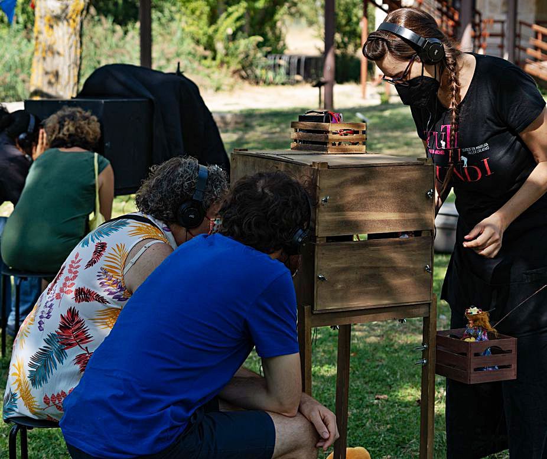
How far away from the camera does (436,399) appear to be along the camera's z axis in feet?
13.6

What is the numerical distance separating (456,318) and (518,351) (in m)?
0.30

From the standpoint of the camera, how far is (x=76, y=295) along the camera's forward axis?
2.47 m

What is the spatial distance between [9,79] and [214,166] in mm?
15401

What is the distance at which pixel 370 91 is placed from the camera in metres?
20.9

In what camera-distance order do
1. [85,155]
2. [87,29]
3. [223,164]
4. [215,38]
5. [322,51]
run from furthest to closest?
[322,51]
[215,38]
[87,29]
[223,164]
[85,155]

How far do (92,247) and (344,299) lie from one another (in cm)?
81

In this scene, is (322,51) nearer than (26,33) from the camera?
No

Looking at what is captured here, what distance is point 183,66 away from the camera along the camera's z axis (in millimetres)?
21969

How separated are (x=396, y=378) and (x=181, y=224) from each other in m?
2.26

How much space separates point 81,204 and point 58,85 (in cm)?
411

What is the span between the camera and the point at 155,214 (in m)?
2.59

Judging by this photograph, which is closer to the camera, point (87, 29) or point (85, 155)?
point (85, 155)

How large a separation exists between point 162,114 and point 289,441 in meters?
3.60

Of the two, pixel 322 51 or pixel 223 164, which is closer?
pixel 223 164

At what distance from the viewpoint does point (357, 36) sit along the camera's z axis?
27734 millimetres

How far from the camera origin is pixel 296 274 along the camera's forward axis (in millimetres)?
2496

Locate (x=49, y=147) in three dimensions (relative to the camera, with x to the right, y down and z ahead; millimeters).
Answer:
(-1300, -476, 4582)

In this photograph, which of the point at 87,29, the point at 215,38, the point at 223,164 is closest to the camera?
the point at 223,164

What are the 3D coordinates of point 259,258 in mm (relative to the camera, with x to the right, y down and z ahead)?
(-38, 76, 2074)

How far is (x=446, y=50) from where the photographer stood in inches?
98.2

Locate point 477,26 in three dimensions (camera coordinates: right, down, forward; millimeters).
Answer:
(4964, -4956, 19266)

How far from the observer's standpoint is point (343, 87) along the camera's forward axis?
22.8 meters
